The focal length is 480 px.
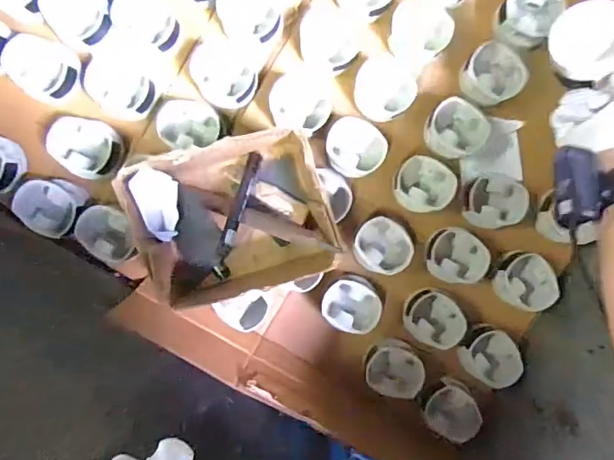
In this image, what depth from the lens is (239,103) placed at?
0.649 meters

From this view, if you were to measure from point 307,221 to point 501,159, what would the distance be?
289mm

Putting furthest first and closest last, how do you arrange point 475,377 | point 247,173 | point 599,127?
1. point 475,377
2. point 247,173
3. point 599,127

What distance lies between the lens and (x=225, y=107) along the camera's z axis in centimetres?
65.0

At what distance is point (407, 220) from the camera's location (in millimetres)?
675

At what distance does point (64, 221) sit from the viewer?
0.674 meters

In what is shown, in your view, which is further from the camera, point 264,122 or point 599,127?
point 264,122

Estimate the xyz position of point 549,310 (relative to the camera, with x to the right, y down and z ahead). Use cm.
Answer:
(32.3, 10.7, 62.4)

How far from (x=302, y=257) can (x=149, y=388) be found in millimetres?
247

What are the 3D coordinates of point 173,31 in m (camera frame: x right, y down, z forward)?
(-0.169, -0.253, 0.627)

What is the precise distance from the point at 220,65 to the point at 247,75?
4.4cm

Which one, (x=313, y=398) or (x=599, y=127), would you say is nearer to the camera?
(x=599, y=127)

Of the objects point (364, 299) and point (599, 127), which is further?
point (364, 299)

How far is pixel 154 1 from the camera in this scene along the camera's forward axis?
63.8 cm

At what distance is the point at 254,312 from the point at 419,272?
23.7 centimetres

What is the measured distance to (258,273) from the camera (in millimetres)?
640

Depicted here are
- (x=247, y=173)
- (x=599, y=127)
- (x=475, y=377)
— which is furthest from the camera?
(x=475, y=377)

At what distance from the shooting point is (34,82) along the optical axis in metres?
0.643

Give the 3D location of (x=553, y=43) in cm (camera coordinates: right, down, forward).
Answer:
(25.1, -19.0, 47.8)

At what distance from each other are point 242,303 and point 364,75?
34.6 centimetres

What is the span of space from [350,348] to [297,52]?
42.5 cm

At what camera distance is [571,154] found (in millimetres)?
417

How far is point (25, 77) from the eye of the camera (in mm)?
639
